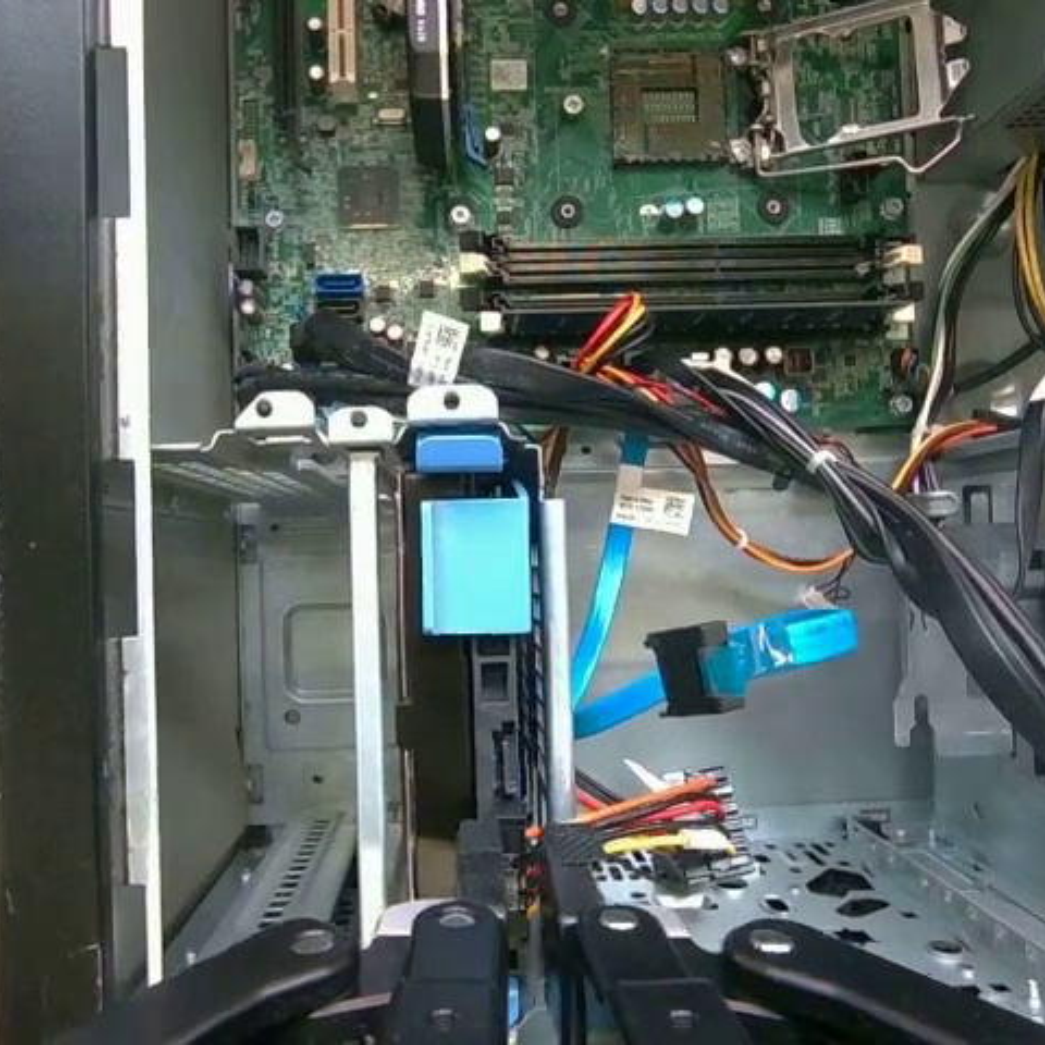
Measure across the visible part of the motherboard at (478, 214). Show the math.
Actual span ≈ 24.3 cm
Endpoints: (234, 214), (908, 214)
Span in the image = 908 - 234 = 674 px
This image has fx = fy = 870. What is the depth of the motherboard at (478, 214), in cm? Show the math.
Depth = focal length * actual span / span in the image = 870 * 24.3 / 674 = 31.4 cm
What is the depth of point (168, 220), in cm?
24.1
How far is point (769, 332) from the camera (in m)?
0.31
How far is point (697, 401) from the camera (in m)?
0.25
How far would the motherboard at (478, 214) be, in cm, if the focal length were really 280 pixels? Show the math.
Depth = focal length * actual span / span in the image = 280 * 24.3 / 674 = 10.1 cm
